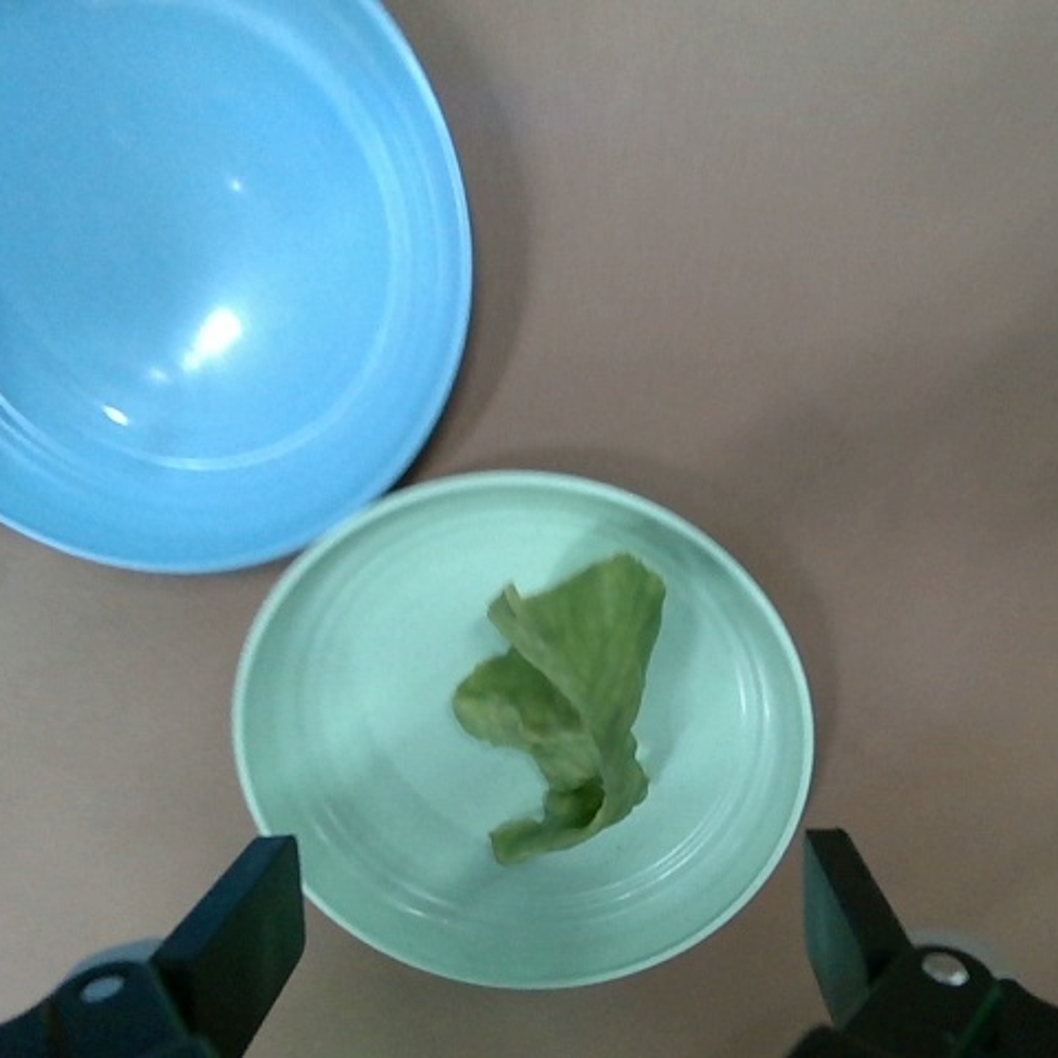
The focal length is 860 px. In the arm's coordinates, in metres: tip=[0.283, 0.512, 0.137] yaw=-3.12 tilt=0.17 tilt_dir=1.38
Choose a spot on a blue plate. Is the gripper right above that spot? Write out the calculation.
Blue plate: at (166, 265)
Where the gripper would land: (582, 647)
Error right in the image: about -0.125 m
Error up in the image: about 0.111 m
Image right, in the arm's axes = (cos(yaw), sin(yaw)) = (cos(-3.12), sin(-3.12)) = (-1.000, -0.022)
Image up, in the arm's axes = (-sin(yaw), cos(yaw)) = (0.022, -1.000)
Move = error right * image right + error up * image up = -0.125 * (-1.000, -0.022) + 0.111 * (0.022, -1.000) = (0.127, -0.108) m
New position = tip + move = (0.283, 0.512) + (0.127, -0.108) = (0.410, 0.404) m
Length of the move = sqrt(0.127^2 + (-0.108)^2) = 0.167 m
Lined up (within 0.02 m)? 0.167 >= 0.02, so no
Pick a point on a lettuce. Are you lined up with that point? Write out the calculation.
Lettuce: at (563, 708)
Where the gripper would land: (582, 647)
Error right in the image: about -0.006 m
Error up in the image: about -0.023 m
Image right, in the arm's axes = (cos(yaw), sin(yaw)) = (cos(-3.12), sin(-3.12)) = (-1.000, -0.022)
Image up, in the arm's axes = (-sin(yaw), cos(yaw)) = (0.022, -1.000)
Move = error right * image right + error up * image up = -0.006 * (-1.000, -0.022) + (-0.023) * (0.022, -1.000) = (0.005, 0.023) m
New position = tip + move = (0.283, 0.512) + (0.005, 0.023) = (0.288, 0.535) m
Length of the move = sqrt(0.005^2 + 0.023^2) = 0.024 m
Lined up (within 0.02 m)? 0.024 >= 0.02, so no
